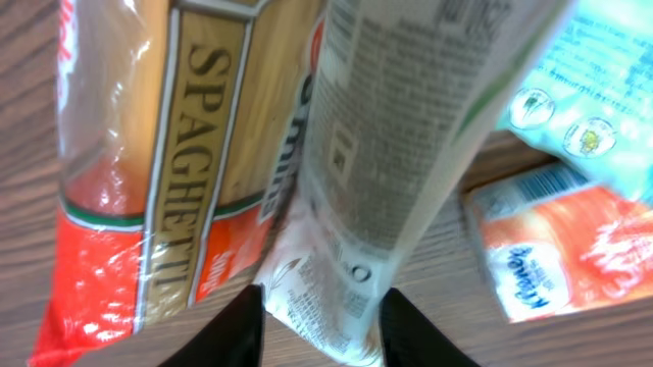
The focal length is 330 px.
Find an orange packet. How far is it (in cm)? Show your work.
Position in the image: (565, 234)
Opposite edges: (548, 166), (584, 310)
Size in the image = √((584 - 548)² + (310 - 166)²) = 148 px
Actual size ≈ 5.5 cm
Distance = focal length · actual size / size in the image = 330 · 5.5 / 148 = 12.3 cm
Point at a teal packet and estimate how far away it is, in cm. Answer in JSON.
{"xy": [579, 111], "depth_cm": 9.5}
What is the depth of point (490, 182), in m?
0.136
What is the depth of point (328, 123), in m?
0.085
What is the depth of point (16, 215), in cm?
17.1
